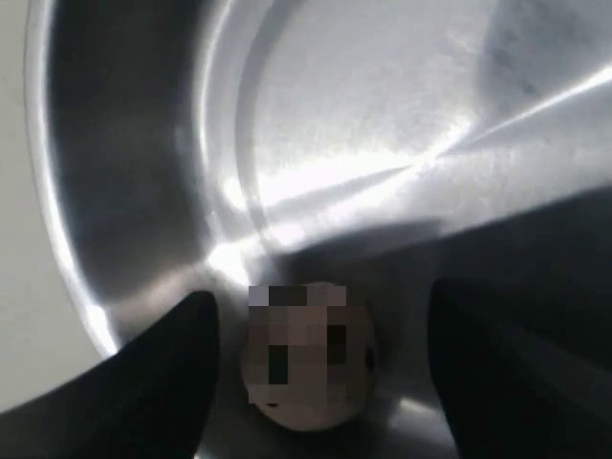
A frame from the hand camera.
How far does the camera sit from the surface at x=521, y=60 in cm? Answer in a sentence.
The image puts the surface at x=521, y=60 at a depth of 10.6 cm.

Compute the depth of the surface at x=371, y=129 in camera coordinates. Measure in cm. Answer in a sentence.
In camera coordinates, the surface at x=371, y=129 has a depth of 12.5 cm.

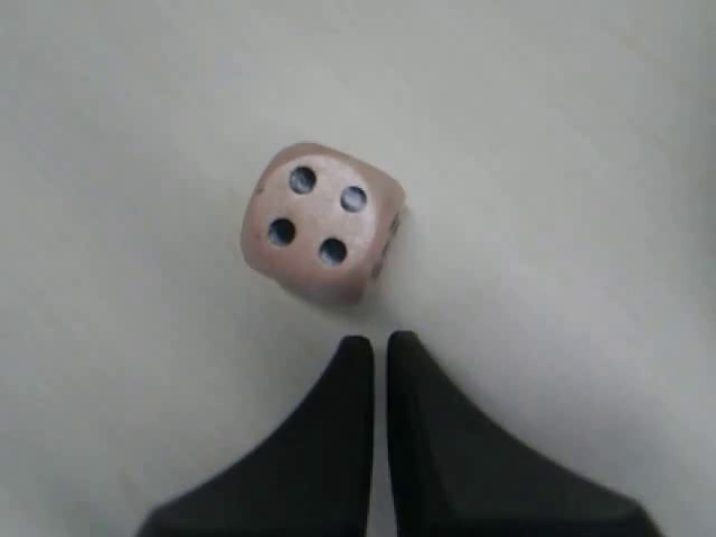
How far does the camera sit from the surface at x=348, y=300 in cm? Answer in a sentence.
The image puts the surface at x=348, y=300 at a depth of 11.5 cm.

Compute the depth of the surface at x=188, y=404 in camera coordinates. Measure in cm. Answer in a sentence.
In camera coordinates, the surface at x=188, y=404 has a depth of 14.1 cm.

